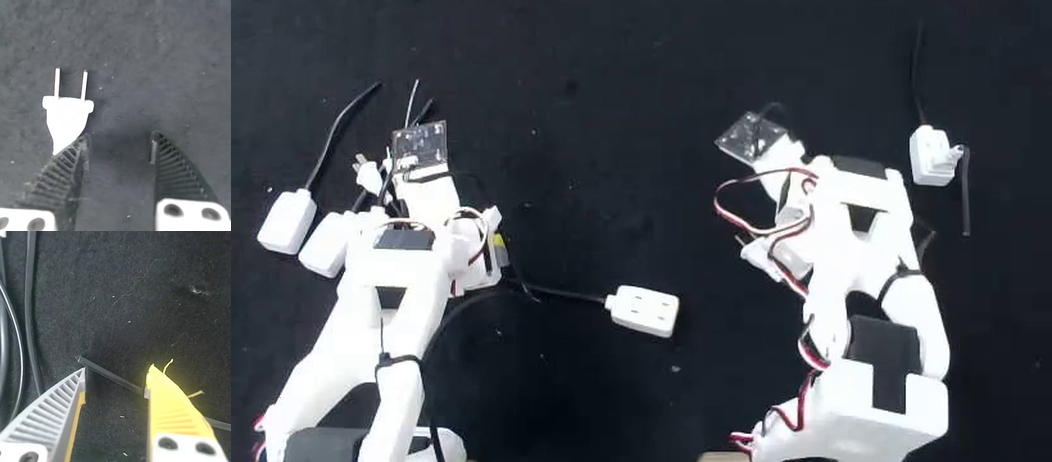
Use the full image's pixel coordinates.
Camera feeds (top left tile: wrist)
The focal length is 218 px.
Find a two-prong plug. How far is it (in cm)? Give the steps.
Pixel: (66, 113)
Edges: (46, 113), (93, 103)
Size in pixels = sqrt((93 - 46)^2 + (113 - 103)^2) = 48 px
Actual size: about 2.4 cm
Depth = focal length * actual size / size in pixels = 218 * 2.4 / 48 = 10.9 cm
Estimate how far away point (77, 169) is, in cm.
10.2
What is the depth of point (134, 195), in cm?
14.1
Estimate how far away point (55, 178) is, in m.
0.093
